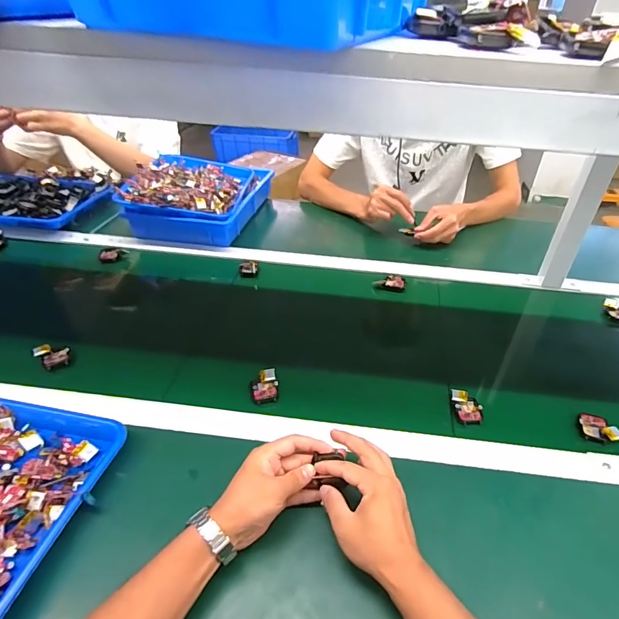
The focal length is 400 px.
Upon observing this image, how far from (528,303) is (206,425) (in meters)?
0.714

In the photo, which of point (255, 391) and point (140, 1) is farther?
point (255, 391)

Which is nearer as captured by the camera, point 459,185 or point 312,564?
point 312,564

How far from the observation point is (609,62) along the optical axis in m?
0.257

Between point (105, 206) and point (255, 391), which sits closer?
point (255, 391)

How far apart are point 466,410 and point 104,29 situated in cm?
53.5

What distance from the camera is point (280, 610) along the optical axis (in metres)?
0.363

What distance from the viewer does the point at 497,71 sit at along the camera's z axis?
0.284 meters

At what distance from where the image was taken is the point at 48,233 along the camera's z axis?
946 millimetres

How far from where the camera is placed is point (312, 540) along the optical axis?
1.352 ft

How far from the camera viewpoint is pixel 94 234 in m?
0.948

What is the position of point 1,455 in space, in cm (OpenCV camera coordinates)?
(-35.3, 17.4, 49.7)

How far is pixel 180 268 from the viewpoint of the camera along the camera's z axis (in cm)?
97.7

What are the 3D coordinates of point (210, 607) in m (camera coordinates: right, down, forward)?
(-0.089, 0.276, 0.362)

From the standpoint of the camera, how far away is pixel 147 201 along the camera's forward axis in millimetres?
874

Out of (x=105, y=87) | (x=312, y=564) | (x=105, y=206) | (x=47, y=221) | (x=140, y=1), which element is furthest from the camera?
(x=105, y=206)

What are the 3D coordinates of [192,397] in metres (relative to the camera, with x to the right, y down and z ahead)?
(-0.161, 0.128, 0.584)

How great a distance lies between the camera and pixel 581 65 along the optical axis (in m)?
0.266

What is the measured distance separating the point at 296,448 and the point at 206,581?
0.143 m

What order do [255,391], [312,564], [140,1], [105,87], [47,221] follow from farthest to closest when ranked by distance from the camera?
1. [47,221]
2. [255,391]
3. [312,564]
4. [105,87]
5. [140,1]

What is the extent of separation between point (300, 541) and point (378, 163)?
0.934 m

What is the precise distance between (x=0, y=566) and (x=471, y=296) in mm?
946

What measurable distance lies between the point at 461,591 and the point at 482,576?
2.7 cm
